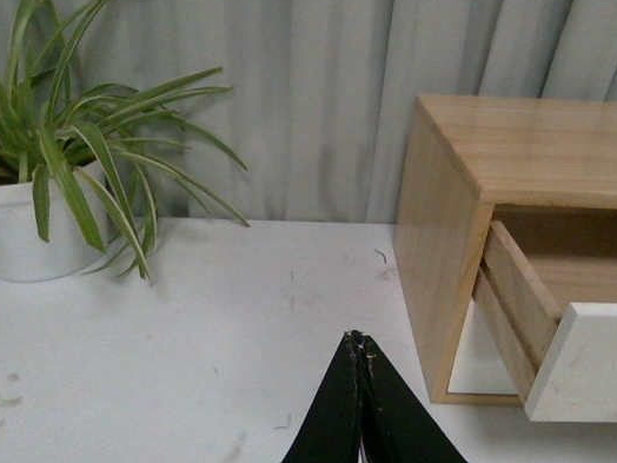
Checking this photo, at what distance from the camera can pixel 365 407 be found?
0.078 meters

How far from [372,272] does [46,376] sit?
370 mm

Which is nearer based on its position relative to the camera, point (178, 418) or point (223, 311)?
point (178, 418)

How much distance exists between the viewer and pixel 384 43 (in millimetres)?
556

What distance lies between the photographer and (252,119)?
61.9 cm

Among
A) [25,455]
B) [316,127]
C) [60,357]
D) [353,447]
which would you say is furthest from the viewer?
[316,127]

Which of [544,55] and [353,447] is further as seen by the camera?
[544,55]

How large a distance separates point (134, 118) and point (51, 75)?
0.394ft

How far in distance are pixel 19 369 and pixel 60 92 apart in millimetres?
342

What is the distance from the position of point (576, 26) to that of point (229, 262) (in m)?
0.492

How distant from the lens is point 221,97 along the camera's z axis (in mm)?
603

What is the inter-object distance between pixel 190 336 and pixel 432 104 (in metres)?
0.353

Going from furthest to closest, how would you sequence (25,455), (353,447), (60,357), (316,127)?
(316,127), (60,357), (25,455), (353,447)

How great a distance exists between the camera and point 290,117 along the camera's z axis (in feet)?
2.009

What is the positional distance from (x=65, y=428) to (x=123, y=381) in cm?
6.1

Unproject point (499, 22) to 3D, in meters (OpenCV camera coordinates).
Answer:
(0.216, -0.236, 0.529)

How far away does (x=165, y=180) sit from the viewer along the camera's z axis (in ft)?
2.215

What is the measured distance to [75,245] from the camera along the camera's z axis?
0.549 meters

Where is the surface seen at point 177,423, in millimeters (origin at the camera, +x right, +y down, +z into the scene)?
(-111, 162, 393)

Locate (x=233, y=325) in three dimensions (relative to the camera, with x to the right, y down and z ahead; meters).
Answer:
(-0.080, 0.101, 0.502)

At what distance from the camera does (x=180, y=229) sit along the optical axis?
677 mm

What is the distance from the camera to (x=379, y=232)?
2.225ft

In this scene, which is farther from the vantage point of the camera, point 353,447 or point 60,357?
point 60,357
